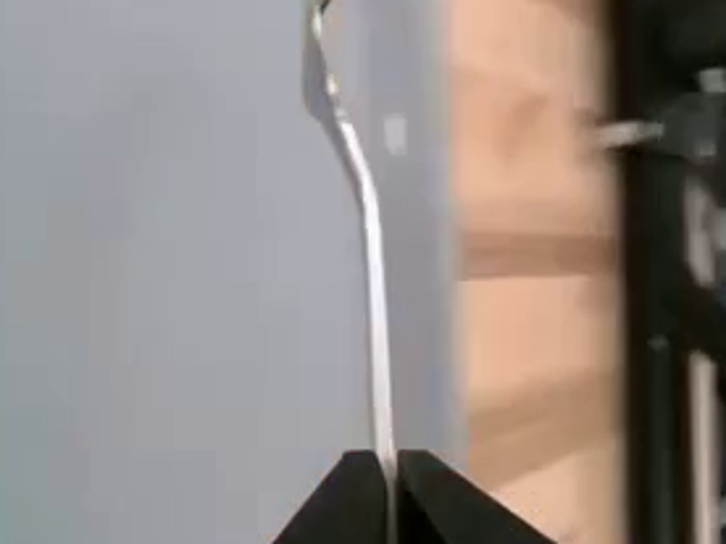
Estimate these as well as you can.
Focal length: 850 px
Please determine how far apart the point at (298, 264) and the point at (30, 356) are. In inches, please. 3.8 in
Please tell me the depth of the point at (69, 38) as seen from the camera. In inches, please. 7.8 in
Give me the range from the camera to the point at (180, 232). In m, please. 0.222 m
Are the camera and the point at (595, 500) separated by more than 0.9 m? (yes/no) no
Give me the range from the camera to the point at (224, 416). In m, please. 0.231 m
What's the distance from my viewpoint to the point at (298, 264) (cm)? 26.0 cm
